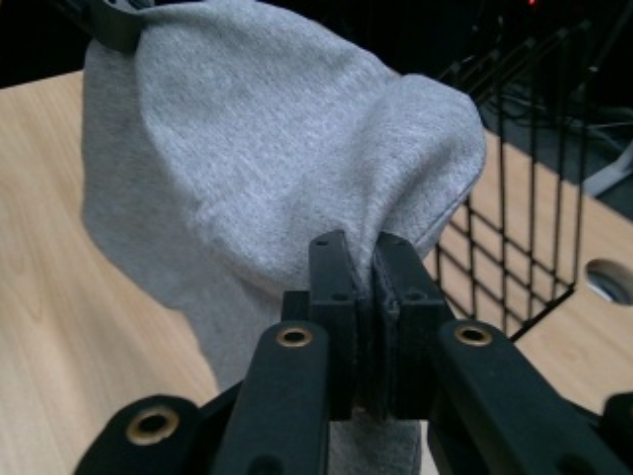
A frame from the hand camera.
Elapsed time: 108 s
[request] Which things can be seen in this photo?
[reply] A black gripper, a piece of grey fabric, a black wire rack and a light wooden tabletop are in view.
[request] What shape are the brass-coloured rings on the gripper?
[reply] They are round, like small circles with a hole in the middle.
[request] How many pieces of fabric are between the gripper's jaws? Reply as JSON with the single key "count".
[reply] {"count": 1}
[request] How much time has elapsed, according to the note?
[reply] 108 seconds
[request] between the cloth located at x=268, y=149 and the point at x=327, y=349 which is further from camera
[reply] cloth located at x=268, y=149
